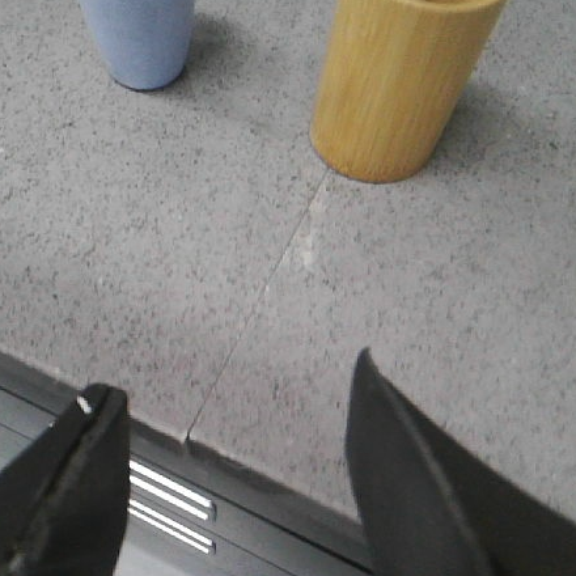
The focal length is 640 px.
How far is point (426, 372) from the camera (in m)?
0.338
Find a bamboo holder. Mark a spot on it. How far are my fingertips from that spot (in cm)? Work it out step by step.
Where the fingertips would meet: pixel (238, 426), depth ≈ 11.7 cm
Bamboo holder: pixel (416, 9), depth ≈ 29.1 cm
Forward = object depth − fingertip depth = 29.1 − 11.7 = 17.4 cm
Right of the fingertips ≈ 8.4 cm
Down from the fingertips ≈ -13.9 cm
Straight-line distance = √(forward² + right² + down²) = √(17.4² + 8.4² + (-13.9)²) = 23.8 cm
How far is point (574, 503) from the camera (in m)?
0.305
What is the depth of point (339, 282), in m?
0.366
